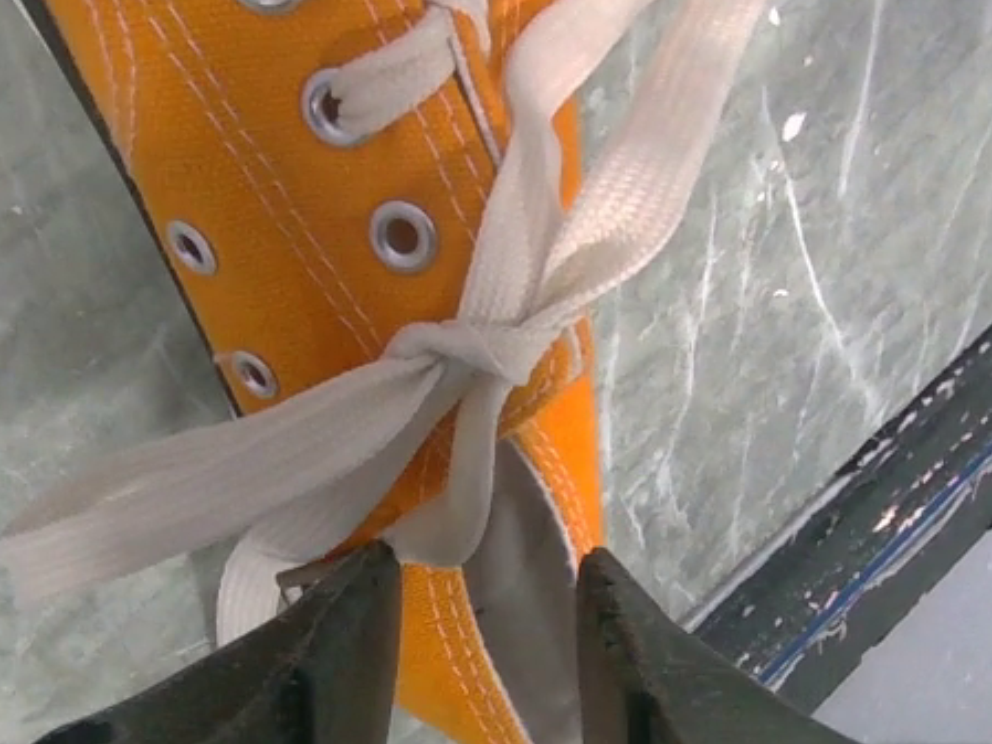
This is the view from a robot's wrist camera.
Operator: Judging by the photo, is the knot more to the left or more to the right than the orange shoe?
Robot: right
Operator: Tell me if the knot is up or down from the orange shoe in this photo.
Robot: down
